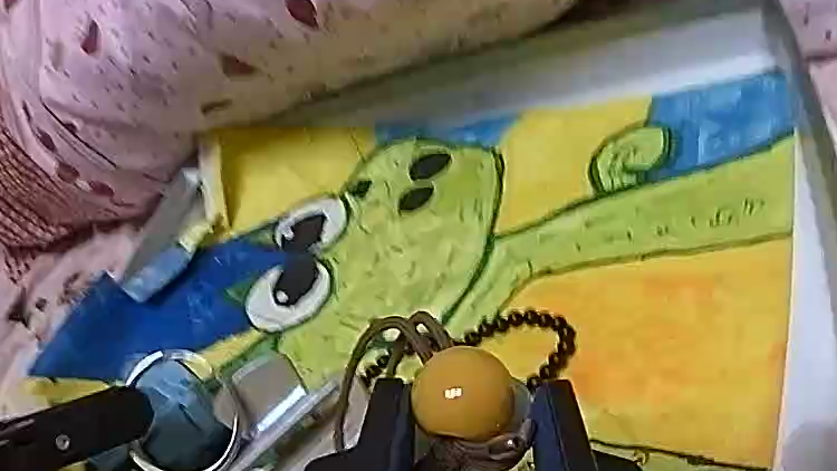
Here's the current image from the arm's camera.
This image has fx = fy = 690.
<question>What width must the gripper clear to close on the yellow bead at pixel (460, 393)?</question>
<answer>1.8 centimetres</answer>
